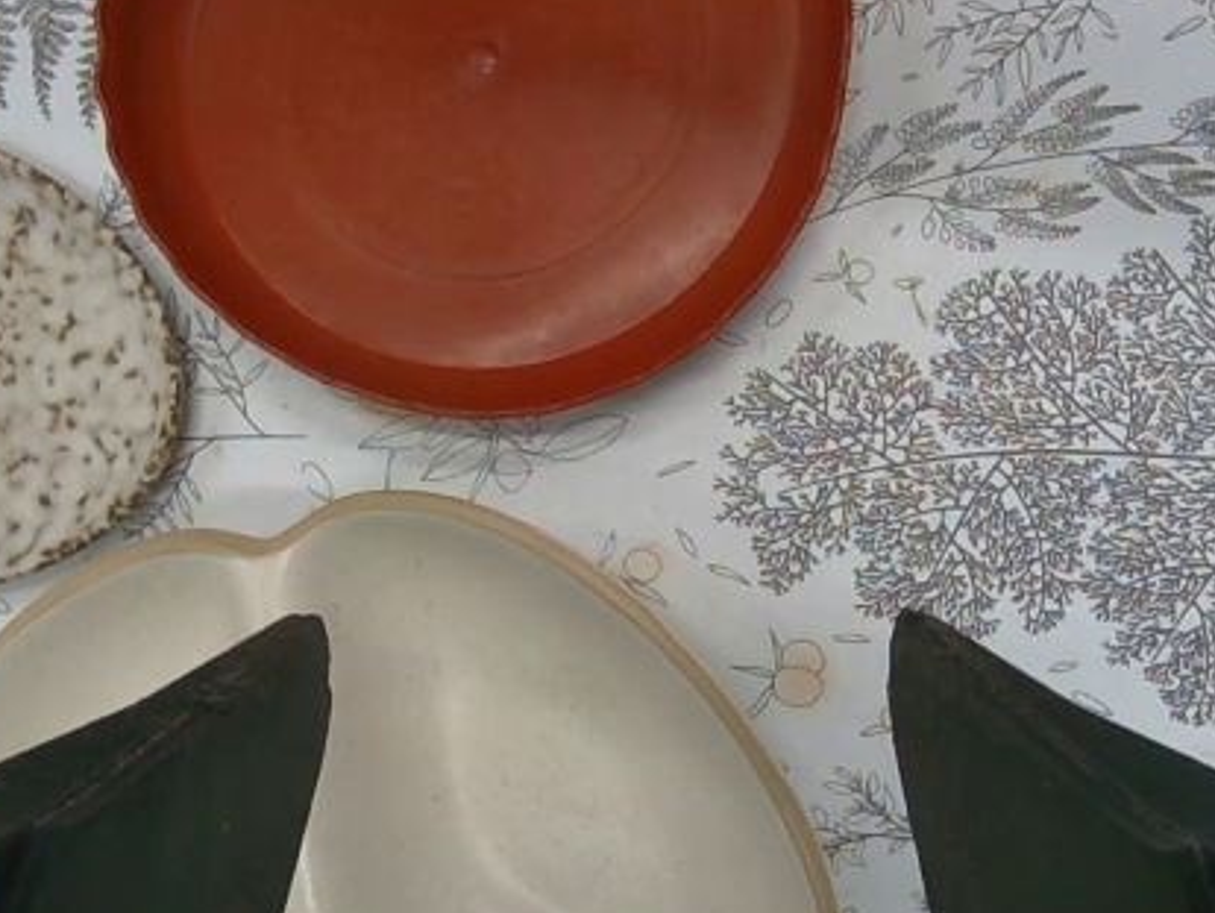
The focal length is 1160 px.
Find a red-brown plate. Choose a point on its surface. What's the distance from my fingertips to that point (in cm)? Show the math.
Where the fingertips would meet: pixel (606, 643), depth ≈ 14.9 cm
Red-brown plate: pixel (476, 57), depth ≈ 27.1 cm
Ahead = object depth − fingertip depth = 27.1 − 14.9 = 12.2 cm
Right of the fingertips ≈ -3.2 cm
Down from the fingertips ≈ -12.2 cm
Straight-line distance = √(ahead² + right² + down²) = √(12.2² + (-3.2)² + (-12.2)²) = 17.5 cm
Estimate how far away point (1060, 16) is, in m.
0.253
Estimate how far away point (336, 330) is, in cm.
27.1
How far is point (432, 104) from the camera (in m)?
0.272
